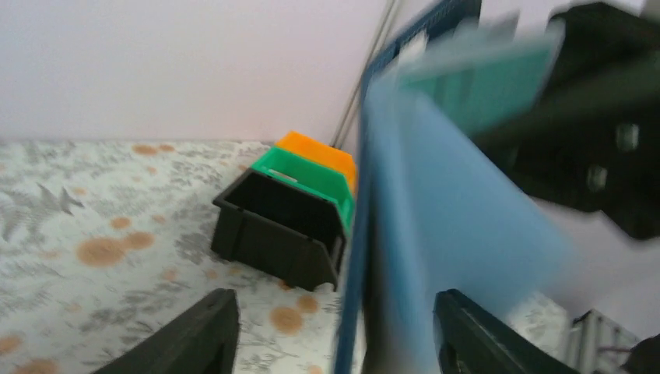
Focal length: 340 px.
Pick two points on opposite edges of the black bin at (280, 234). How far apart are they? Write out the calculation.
Real size ≈ 13.1 cm
Edge pixels: (263, 271), (298, 188)
Apparent size = sqrt((298 - 263)^2 + (271 - 188)^2) = 90 px
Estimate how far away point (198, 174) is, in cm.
58.3
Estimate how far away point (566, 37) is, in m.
0.135
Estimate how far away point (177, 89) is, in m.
0.607
